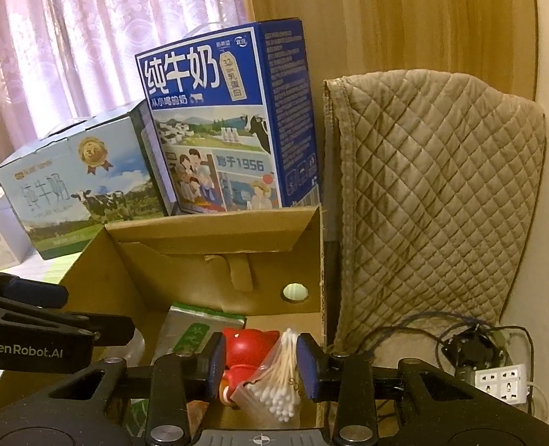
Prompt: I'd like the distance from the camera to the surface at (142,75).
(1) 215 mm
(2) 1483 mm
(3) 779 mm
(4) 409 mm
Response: 4

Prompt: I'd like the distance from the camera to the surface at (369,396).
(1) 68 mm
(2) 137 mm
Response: 1

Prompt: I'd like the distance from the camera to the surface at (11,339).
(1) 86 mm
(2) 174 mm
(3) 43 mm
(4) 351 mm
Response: 1

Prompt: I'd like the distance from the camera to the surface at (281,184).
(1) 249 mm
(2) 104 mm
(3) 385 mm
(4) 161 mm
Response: 3

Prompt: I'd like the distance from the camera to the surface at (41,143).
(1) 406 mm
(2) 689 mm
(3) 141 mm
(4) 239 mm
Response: 1

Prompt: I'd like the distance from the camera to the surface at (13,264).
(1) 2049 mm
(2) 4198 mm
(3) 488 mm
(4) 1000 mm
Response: 3

